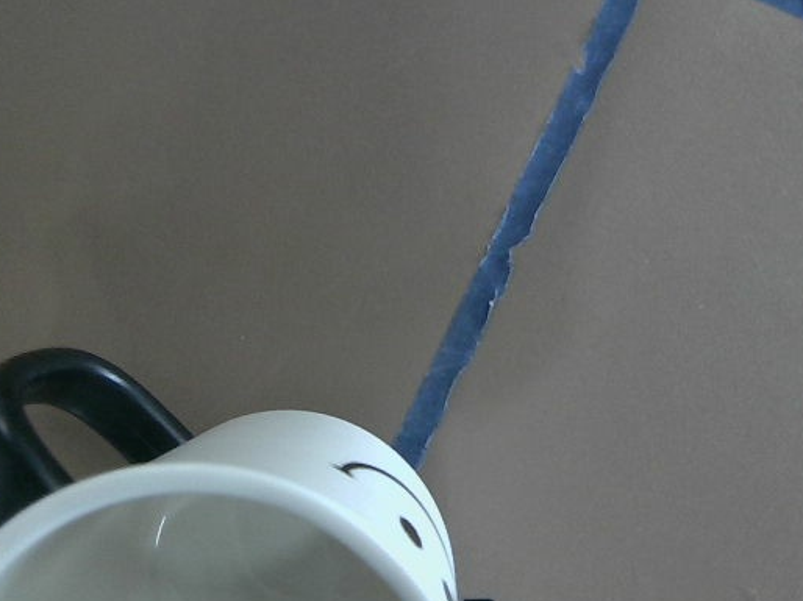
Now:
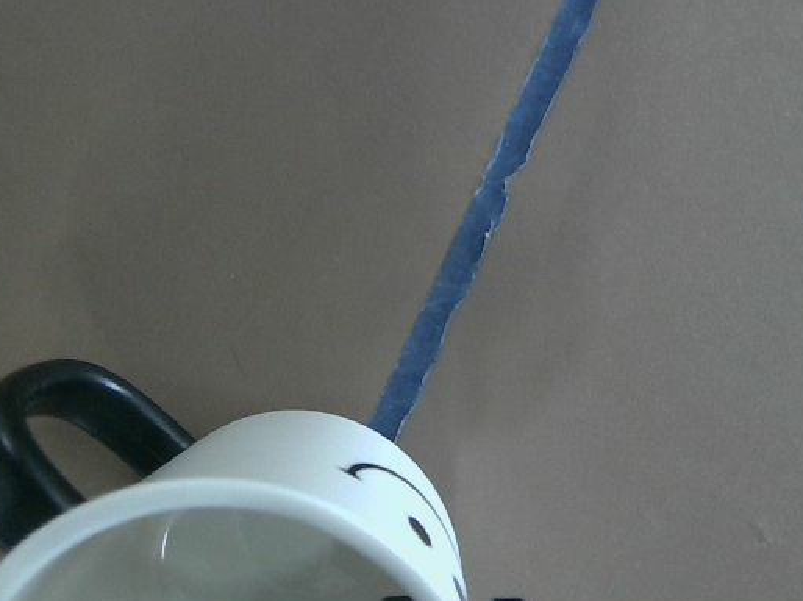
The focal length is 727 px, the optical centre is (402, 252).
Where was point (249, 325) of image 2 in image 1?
[258, 386]
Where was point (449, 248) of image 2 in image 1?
[454, 316]
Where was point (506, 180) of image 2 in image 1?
[511, 250]
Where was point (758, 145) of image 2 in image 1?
[755, 222]
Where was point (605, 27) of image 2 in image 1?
[609, 104]
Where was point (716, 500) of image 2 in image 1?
[709, 566]
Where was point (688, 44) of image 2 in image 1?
[689, 122]
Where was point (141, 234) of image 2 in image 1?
[155, 296]
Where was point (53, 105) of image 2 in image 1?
[73, 168]
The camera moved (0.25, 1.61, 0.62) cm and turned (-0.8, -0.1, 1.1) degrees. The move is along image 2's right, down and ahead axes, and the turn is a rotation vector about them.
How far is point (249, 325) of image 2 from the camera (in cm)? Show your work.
In image 1: (258, 386)
Lens distortion: small
Without the rotation = (258, 386) rotated by (0.8, 0.1, -1.1) degrees = (262, 378)
Disparity in y = 378 - 325 = 53 px
Pixels from centre = 378 - 252 = 126 px
Depth = (focal length * move down - pixels from centre * move ahead) / disparity = (727 * 1.61 - 126 * 0.62) / 53 = (1170.47 - 78.12) / 53 = 1092.35 / 53 = 20.6 cm
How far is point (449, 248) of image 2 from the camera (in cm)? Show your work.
In image 1: (454, 316)
Lens distortion: small
Without the rotation = (454, 316) rotated by (0.8, 0.1, -1.1) degrees = (456, 305)
Disparity in y = 305 - 248 = 57 px
Pixels from centre = 305 - 252 = 53 px
Depth = (focal length * move down - pixels from centre * move ahead) / disparity = (727 * 1.61 - 53 * 0.62) / 57 = (1170.47 - 32.86) / 57 = 1137.61 / 57 = 20.0 cm
